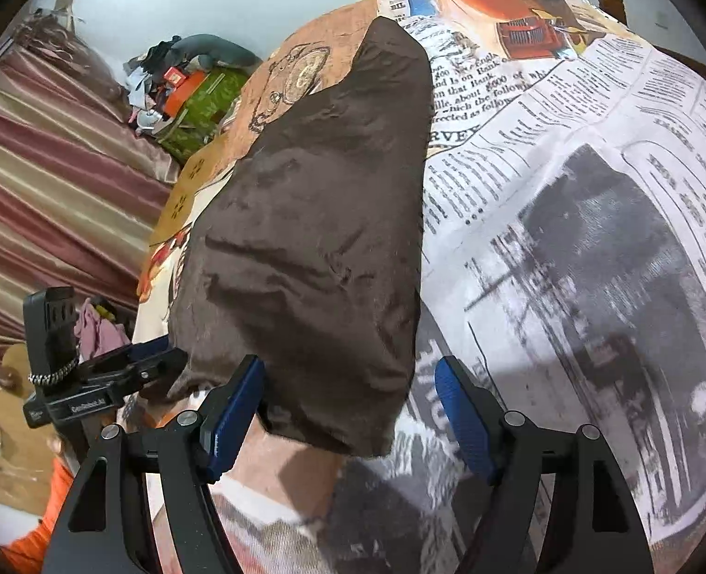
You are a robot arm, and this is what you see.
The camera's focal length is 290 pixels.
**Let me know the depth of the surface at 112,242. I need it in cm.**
That's 117.4 cm.

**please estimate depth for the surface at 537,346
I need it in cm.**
That's 8.9 cm.

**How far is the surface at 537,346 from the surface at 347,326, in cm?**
About 8.0 cm.

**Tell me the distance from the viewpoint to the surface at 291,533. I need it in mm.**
About 90 mm.

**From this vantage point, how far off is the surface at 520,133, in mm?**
That's 111 mm.

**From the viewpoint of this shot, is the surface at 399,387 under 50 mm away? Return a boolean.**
false

